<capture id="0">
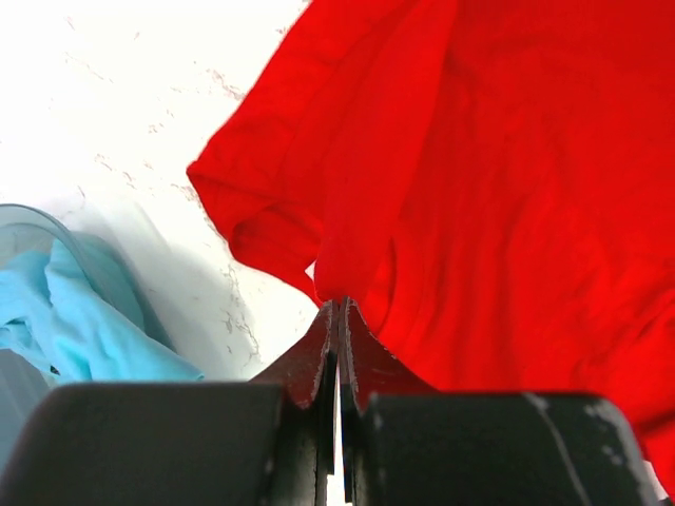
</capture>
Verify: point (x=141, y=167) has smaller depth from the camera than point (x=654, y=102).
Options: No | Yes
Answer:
No
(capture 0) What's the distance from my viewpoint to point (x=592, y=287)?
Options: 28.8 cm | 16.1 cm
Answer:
28.8 cm
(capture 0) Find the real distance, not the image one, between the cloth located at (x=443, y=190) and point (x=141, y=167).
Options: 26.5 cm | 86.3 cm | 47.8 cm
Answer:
26.5 cm
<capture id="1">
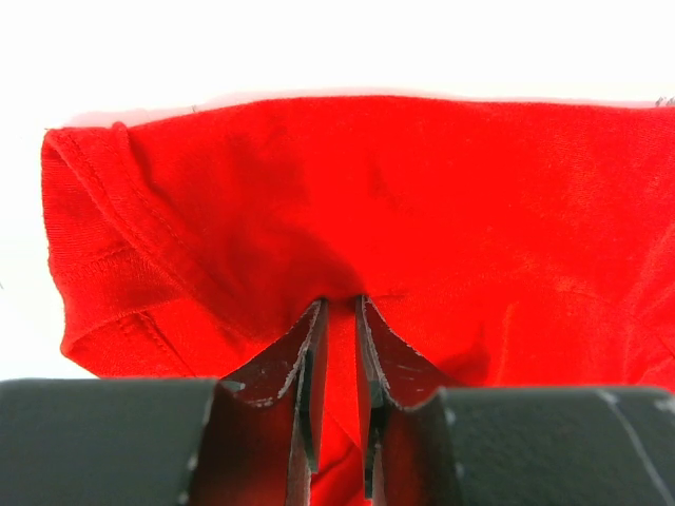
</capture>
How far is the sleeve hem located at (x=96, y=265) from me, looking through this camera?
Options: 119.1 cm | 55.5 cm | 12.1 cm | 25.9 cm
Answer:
12.1 cm
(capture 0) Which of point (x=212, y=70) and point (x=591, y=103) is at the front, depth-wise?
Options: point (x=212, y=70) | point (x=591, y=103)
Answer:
point (x=591, y=103)
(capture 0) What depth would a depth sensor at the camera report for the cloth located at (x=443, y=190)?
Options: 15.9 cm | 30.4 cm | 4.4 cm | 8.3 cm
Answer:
30.4 cm
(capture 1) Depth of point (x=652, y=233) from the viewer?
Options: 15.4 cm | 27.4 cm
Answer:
15.4 cm
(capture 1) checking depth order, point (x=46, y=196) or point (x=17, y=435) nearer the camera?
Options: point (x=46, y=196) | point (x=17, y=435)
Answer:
point (x=17, y=435)
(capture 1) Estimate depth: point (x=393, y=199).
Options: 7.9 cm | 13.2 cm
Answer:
13.2 cm
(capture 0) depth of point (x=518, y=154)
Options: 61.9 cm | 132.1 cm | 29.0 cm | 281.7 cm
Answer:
29.0 cm
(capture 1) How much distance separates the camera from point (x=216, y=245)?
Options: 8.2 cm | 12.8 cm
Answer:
12.8 cm
